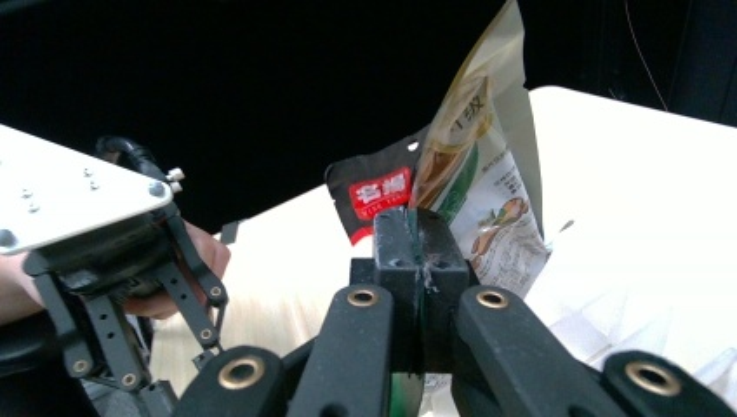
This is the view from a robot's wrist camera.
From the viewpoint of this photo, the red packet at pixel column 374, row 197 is 24.9 cm away.
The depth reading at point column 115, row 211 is 16.7 cm.
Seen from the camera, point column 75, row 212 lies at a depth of 16.0 cm.
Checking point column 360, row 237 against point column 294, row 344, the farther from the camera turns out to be point column 294, row 344.
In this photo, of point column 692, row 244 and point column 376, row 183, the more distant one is point column 692, row 244.
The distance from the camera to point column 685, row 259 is 27.2 cm.
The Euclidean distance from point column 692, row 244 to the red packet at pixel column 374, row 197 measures 24.4 cm.
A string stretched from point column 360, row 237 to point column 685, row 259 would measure 23.7 cm.
